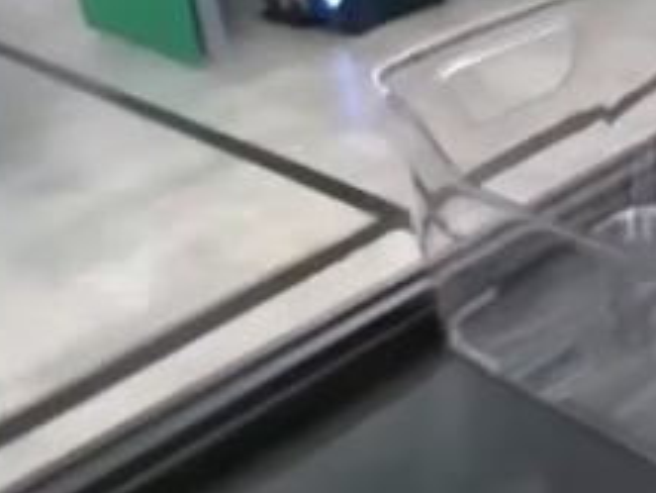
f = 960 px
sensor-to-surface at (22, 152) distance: 2.87 m.
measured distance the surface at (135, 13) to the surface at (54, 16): 0.63 m.
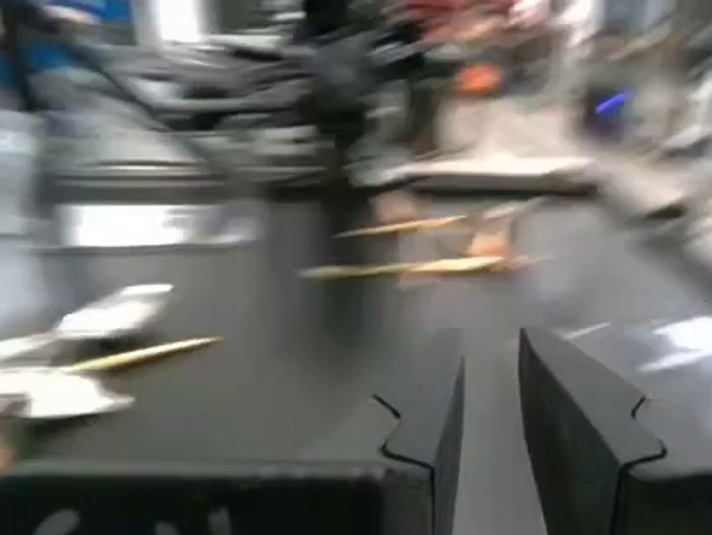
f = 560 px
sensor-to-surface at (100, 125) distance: 0.75 m.
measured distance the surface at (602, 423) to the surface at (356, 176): 0.71 m.
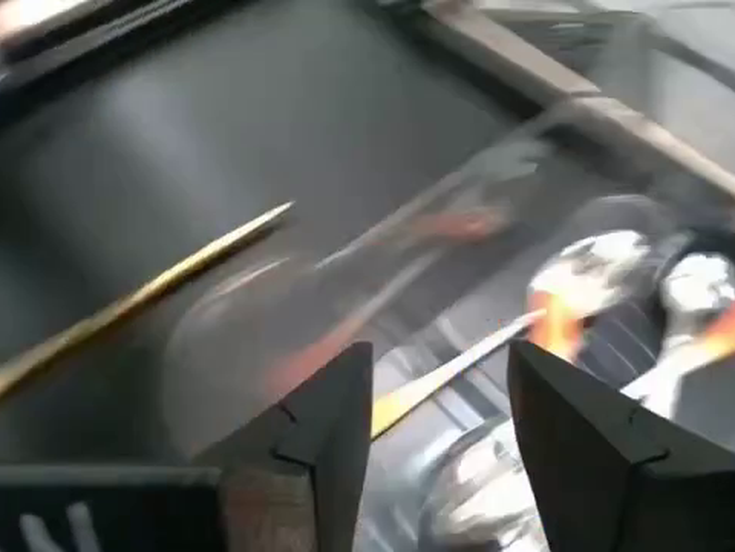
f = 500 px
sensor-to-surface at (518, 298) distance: 0.27 m.
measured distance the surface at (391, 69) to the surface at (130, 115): 0.20 m.
